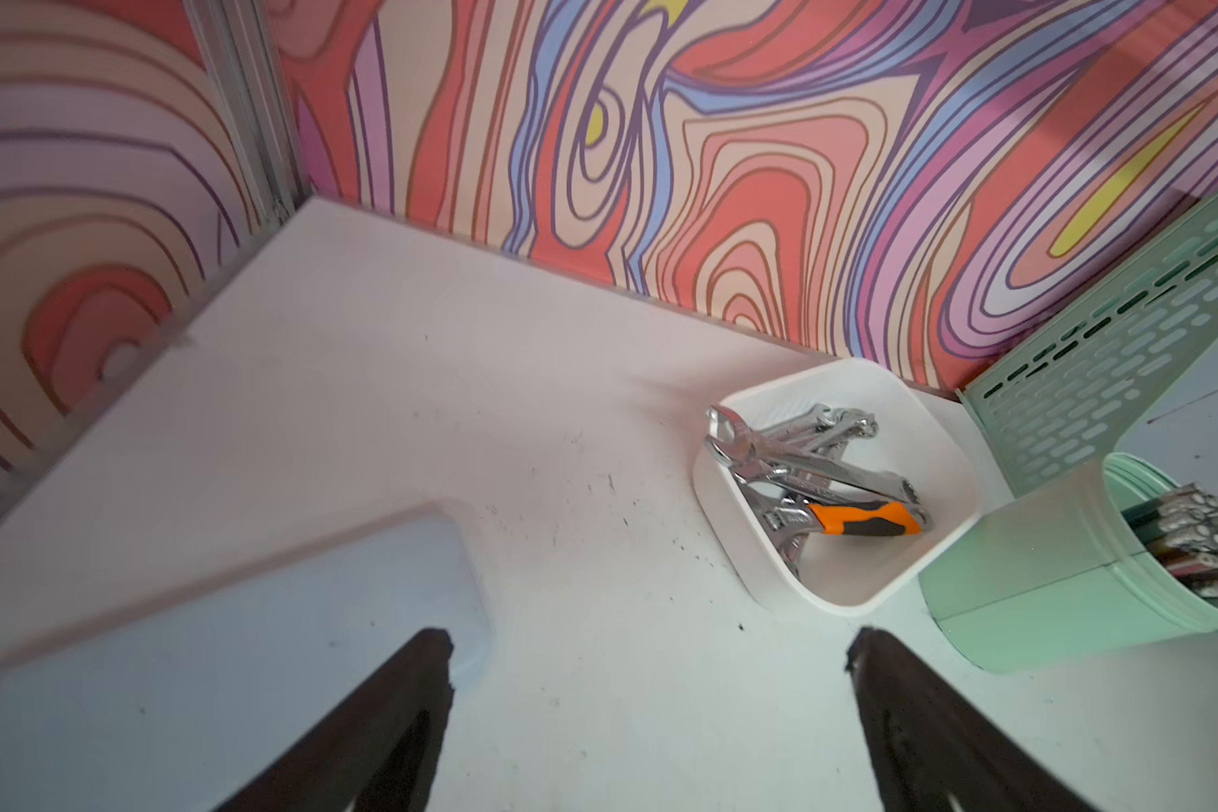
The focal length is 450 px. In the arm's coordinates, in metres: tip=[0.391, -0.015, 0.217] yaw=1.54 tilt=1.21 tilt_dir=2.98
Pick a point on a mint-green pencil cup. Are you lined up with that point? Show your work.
Mint-green pencil cup: at (1041, 562)
Where the gripper would land if lowered straight down: (529, 757)
Gap right in the picture: about 0.311 m
Gap up in the picture: about 0.098 m
Picture right, in the arm's axes = (cos(yaw), sin(yaw)) = (cos(1.54), sin(1.54)) = (0.031, 1.000)
Picture up, in the arm's axes = (-sin(yaw), cos(yaw)) = (-1.000, 0.031)
Move = gap right * picture right + gap up * picture up = 0.311 * (0.031, 1.000) + 0.098 * (-1.000, 0.031) = (-0.088, 0.314) m
Target = tip + move = (0.391, -0.015) + (-0.088, 0.314) = (0.303, 0.299) m
Distance to move = sqrt((-0.088)^2 + 0.314^2) = 0.326 m
Lined up (within 0.02 m)? 0.326 >= 0.02, so no
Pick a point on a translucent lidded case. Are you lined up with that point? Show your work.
Translucent lidded case: at (232, 633)
Where the gripper would land if lowered straight down: (529, 757)
Gap right in the picture: about -0.145 m
Gap up in the picture: about 0.038 m
Picture right, in the arm's axes = (cos(yaw), sin(yaw)) = (cos(1.54), sin(1.54)) = (0.031, 1.000)
Picture up, in the arm's axes = (-sin(yaw), cos(yaw)) = (-1.000, 0.031)
Move = gap right * picture right + gap up * picture up = -0.145 * (0.031, 1.000) + 0.038 * (-1.000, 0.031) = (-0.042, -0.144) m
Target = tip + move = (0.391, -0.015) + (-0.042, -0.144) = (0.349, -0.159) m
Distance to move = sqrt((-0.042)^2 + (-0.144)^2) = 0.150 m
Lined up (within 0.02 m)? 0.150 >= 0.02, so no
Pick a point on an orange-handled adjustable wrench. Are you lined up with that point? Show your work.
Orange-handled adjustable wrench: at (861, 519)
Where the gripper would land if lowered straight down: (529, 757)
Gap right in the picture: about 0.240 m
Gap up in the picture: about 0.151 m
Picture right, in the arm's axes = (cos(yaw), sin(yaw)) = (cos(1.54), sin(1.54)) = (0.031, 1.000)
Picture up, in the arm's axes = (-sin(yaw), cos(yaw)) = (-1.000, 0.031)
Move = gap right * picture right + gap up * picture up = 0.240 * (0.031, 1.000) + 0.151 * (-1.000, 0.031) = (-0.144, 0.245) m
Target = tip + move = (0.391, -0.015) + (-0.144, 0.245) = (0.247, 0.230) m
Distance to move = sqrt((-0.144)^2 + 0.245^2) = 0.284 m
Lined up (within 0.02 m)? 0.284 >= 0.02, so no
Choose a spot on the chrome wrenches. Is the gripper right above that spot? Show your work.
Chrome wrenches: at (794, 450)
Where the gripper would land if lowered straight down: (529, 757)
Gap right in the picture: about 0.192 m
Gap up in the picture: about 0.206 m
Picture right, in the arm's axes = (cos(yaw), sin(yaw)) = (cos(1.54), sin(1.54)) = (0.031, 1.000)
Picture up, in the arm's axes = (-sin(yaw), cos(yaw)) = (-1.000, 0.031)
Move = gap right * picture right + gap up * picture up = 0.192 * (0.031, 1.000) + 0.206 * (-1.000, 0.031) = (-0.200, 0.198) m
Target = tip + move = (0.391, -0.015) + (-0.200, 0.198) = (0.191, 0.183) m
Distance to move = sqrt((-0.200)^2 + 0.198^2) = 0.281 m
Lined up (within 0.02 m)? 0.281 >= 0.02, so no
